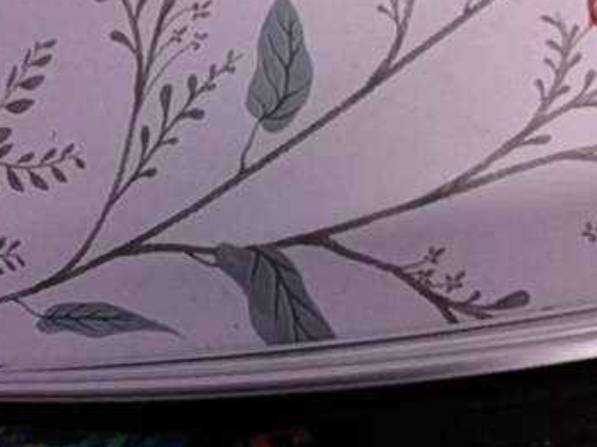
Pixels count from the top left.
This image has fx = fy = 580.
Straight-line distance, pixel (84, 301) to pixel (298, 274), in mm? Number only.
55

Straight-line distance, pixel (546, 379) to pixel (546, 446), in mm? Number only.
30

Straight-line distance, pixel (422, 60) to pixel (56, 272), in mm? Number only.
100

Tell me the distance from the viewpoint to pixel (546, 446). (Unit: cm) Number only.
10.2

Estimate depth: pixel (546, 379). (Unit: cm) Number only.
8.3

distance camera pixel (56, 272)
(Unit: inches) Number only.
5.4

